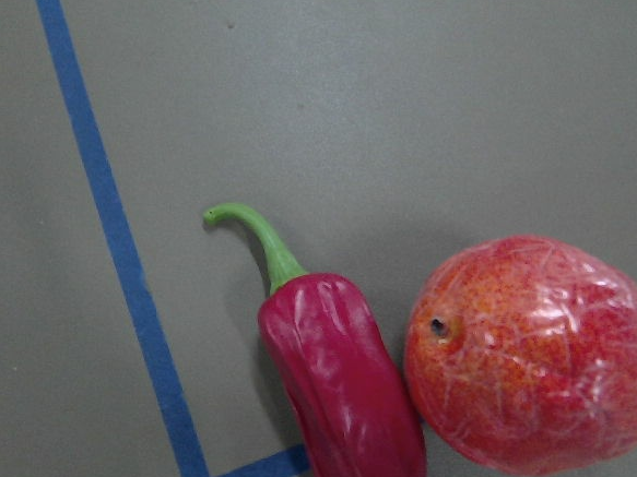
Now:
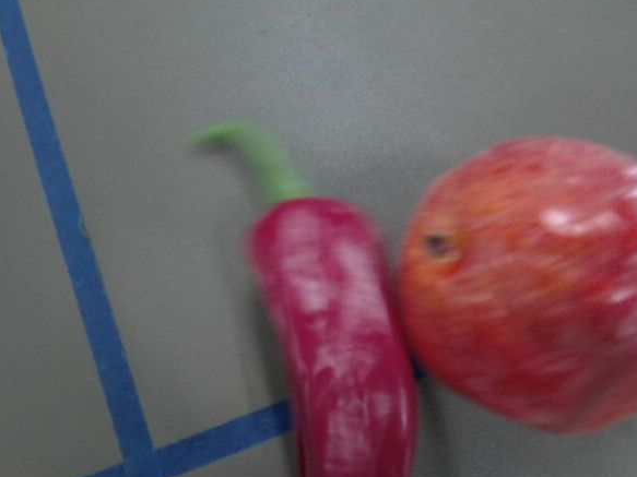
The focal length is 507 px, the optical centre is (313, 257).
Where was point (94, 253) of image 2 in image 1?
[155, 306]
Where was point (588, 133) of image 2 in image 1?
[580, 205]
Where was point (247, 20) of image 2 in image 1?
[286, 94]
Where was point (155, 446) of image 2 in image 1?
[211, 476]
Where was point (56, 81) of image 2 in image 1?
[117, 147]
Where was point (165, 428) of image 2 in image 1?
[218, 460]
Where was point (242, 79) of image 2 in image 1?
[282, 149]
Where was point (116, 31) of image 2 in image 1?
[170, 101]
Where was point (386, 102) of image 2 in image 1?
[408, 173]
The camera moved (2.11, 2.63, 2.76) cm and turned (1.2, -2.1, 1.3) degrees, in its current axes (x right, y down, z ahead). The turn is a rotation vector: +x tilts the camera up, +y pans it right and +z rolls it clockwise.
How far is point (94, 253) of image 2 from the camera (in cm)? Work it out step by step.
Match in image 1: (155, 306)
Lens distortion: small
Corrected for the turn = (155, 306) rotated by (-1.2, 2.1, -1.3) degrees = (176, 320)
Shift in x = 176 − 94 = 82 px
Pixels from centre = 176 − 313 = -137 px
Depth = (focal length × move right − pixels from centre × move ahead) ÷ shift = (507 × 2.11 − (-137) × 2.76) ÷ 82 = (1069.77 − (-378.12)) ÷ 82 = 1447.89 ÷ 82 = 17.7 cm
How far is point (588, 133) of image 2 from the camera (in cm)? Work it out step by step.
Match in image 1: (580, 205)
Lens distortion: small
Corrected for the turn = (580, 205) rotated by (-1.2, 2.1, -1.3) degrees = (602, 208)
Shift in y = 208 − 133 = 75 px
Pixels from centre = 208 − 257 = -49 px
Depth = (focal length × move down − pixels from centre × move ahead) ÷ shift = (507 × 2.63 − (-49) × 2.76) ÷ 75 = (1333.41 − (-135.24)) ÷ 75 = 1468.65 ÷ 75 = 19.6 cm
